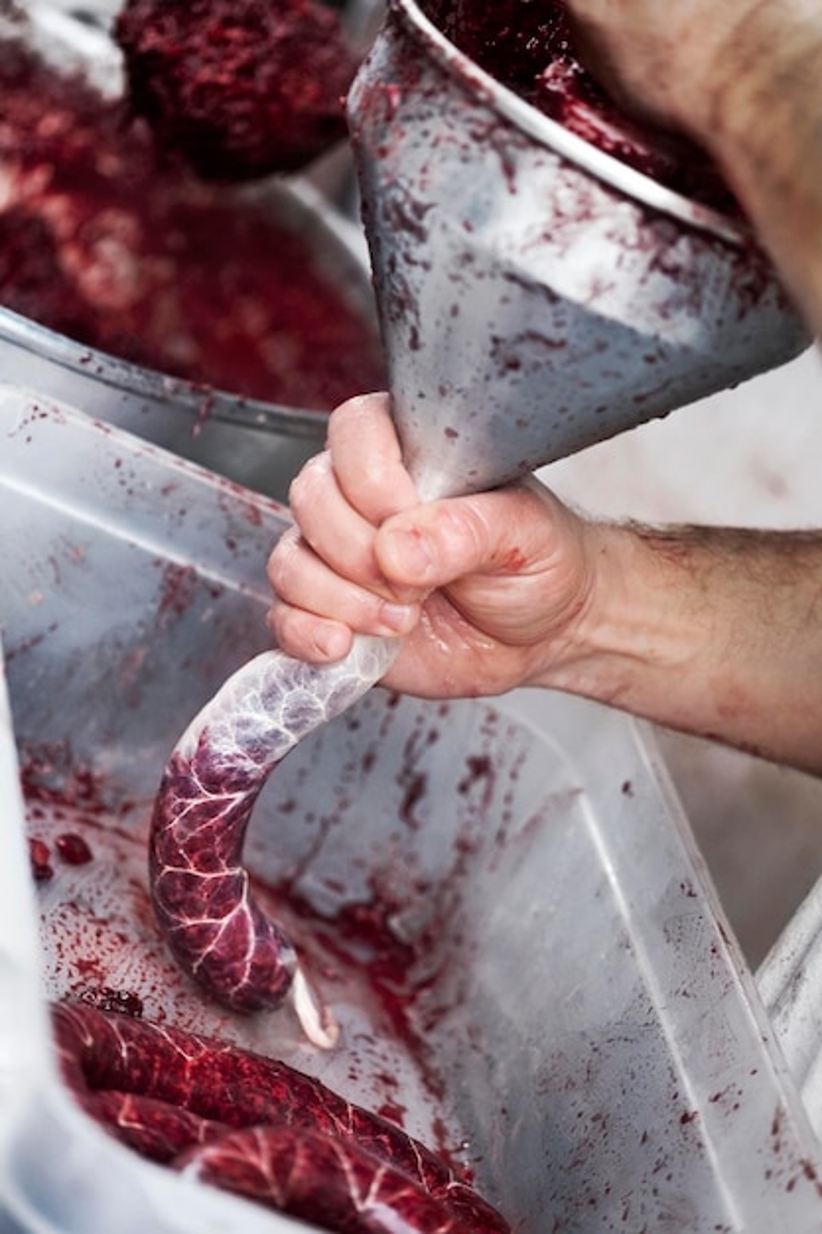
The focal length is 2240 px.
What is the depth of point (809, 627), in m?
0.989
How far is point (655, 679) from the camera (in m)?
0.990
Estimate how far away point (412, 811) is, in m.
1.055
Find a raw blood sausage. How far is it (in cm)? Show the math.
Pixel: (221, 824)
Endpoints: (209, 990), (276, 651)
Apparent span = sqrt((276 - 209)^2 + (990 - 651)^2) = 346 px
Physical span ≈ 13.5 cm
Depth = focal length * physical span / apparent span = 2240 * 13.5 / 346 = 87.4 cm
